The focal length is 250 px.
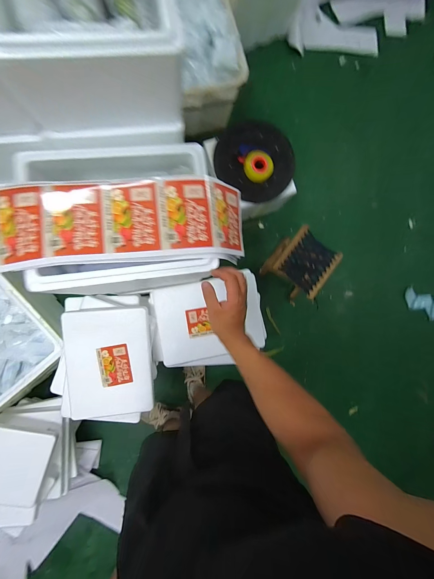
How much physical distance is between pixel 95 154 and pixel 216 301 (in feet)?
1.247

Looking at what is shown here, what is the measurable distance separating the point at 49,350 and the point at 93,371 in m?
0.403

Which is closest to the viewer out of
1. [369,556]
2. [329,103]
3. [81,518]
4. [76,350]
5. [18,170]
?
[369,556]

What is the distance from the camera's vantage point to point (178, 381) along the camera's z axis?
1.328m

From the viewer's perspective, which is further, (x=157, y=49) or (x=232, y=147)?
(x=232, y=147)

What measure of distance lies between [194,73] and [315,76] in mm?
929

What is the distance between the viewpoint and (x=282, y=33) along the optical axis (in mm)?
1435

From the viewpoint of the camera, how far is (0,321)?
116.4 cm

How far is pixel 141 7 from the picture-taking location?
37.4 centimetres

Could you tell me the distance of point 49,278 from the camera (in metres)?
0.457

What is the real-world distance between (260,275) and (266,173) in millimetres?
542

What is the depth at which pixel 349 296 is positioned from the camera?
1.514m

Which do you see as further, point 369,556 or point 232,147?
point 232,147

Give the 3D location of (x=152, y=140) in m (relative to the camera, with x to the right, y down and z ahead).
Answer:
(-0.128, -0.298, 0.502)

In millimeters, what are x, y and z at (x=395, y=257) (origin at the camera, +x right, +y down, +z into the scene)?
(1141, -207, 1612)

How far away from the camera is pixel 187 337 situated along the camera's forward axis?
32.72 inches

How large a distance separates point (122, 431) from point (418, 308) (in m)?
1.900

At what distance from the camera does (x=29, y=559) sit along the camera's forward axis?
1173 mm

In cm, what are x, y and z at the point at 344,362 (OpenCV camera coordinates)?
(79.7, 45.7, 157.3)

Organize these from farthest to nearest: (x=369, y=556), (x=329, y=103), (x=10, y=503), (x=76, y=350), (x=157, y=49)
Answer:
(x=329, y=103), (x=10, y=503), (x=76, y=350), (x=157, y=49), (x=369, y=556)

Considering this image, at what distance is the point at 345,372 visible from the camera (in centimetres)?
160.0

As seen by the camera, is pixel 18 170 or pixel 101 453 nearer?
pixel 18 170

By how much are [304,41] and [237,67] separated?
799 millimetres
